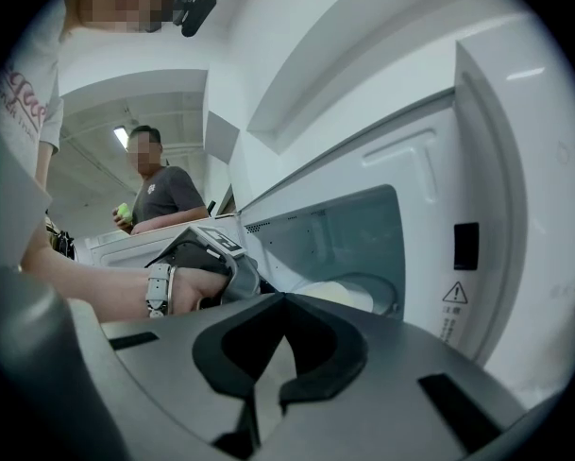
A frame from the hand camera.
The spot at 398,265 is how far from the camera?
About 27.2 centimetres.

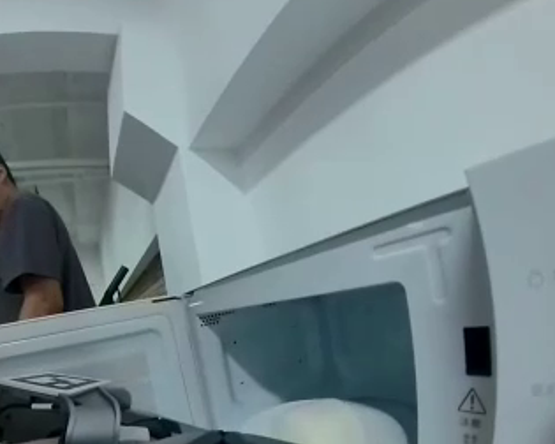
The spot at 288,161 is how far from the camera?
About 72.1 centimetres.

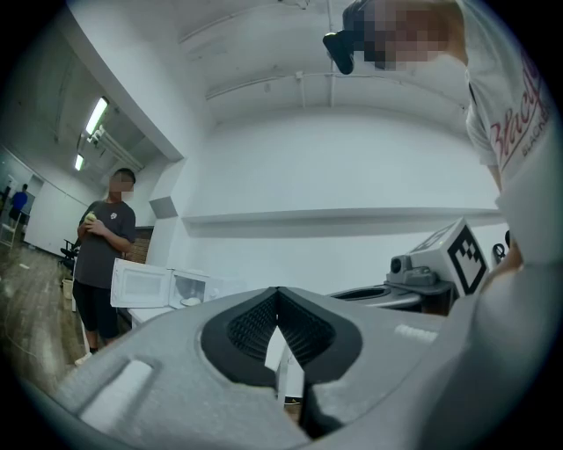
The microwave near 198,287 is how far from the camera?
About 89.9 centimetres.

